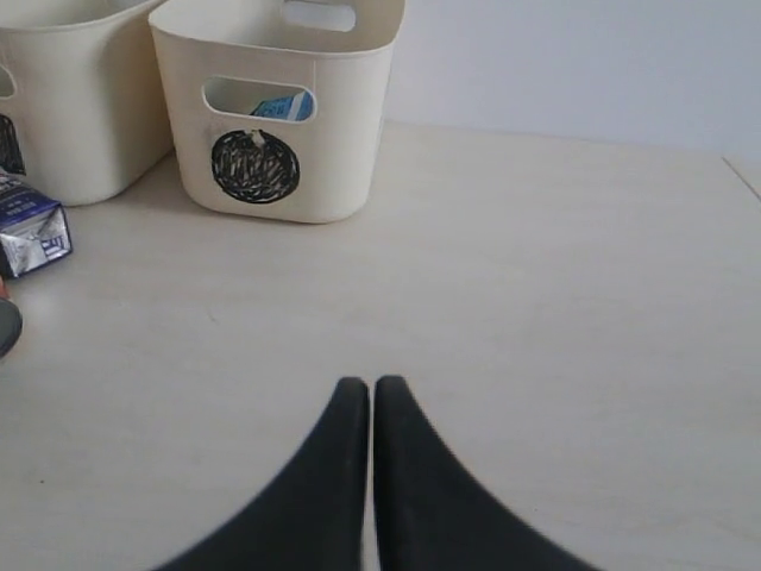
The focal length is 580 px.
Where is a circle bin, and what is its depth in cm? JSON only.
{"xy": [233, 56], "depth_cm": 38.9}
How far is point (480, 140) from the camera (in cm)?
64.5
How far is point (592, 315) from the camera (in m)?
0.417
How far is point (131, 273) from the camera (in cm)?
41.4
